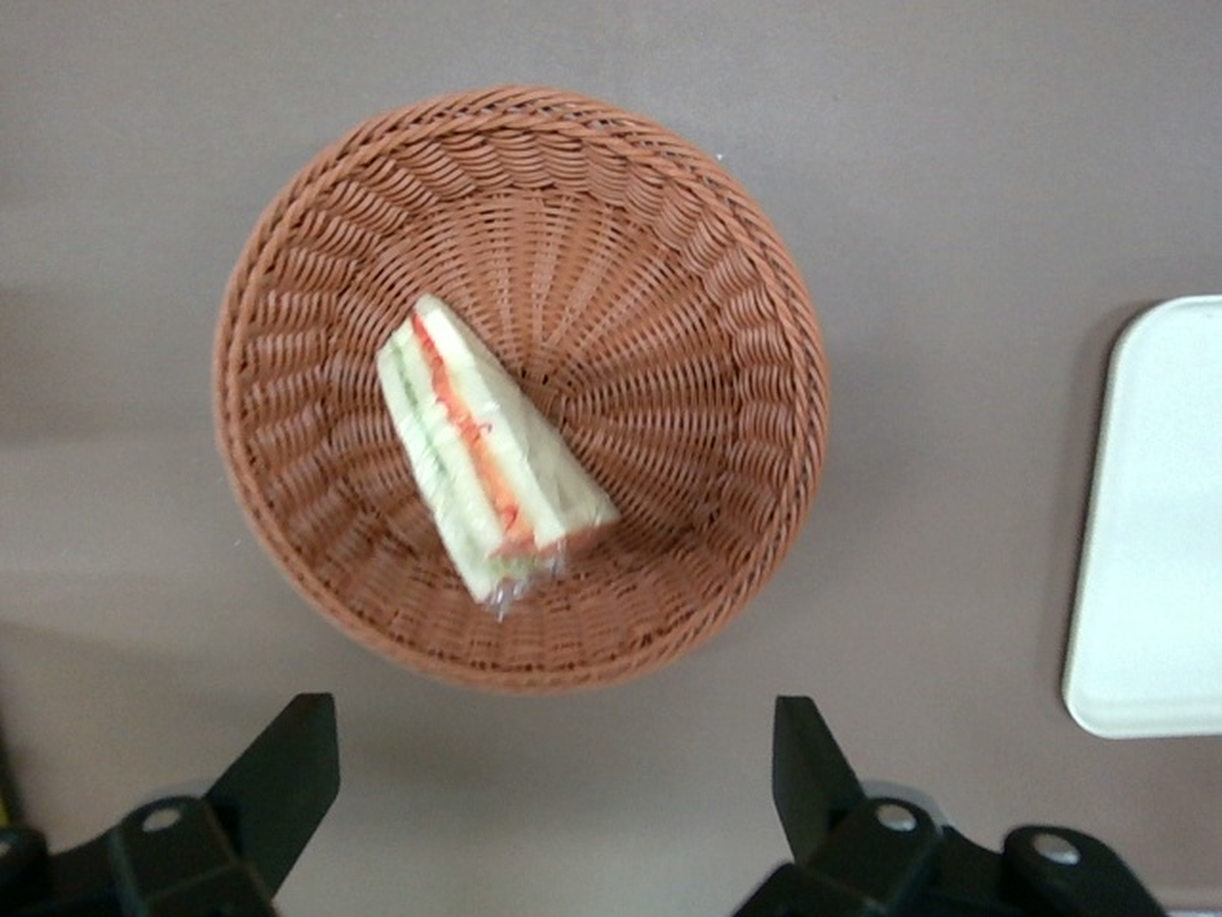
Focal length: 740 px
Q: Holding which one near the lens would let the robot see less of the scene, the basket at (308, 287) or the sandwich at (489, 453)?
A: The basket.
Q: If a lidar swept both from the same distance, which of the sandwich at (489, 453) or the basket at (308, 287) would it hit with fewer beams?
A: The sandwich.
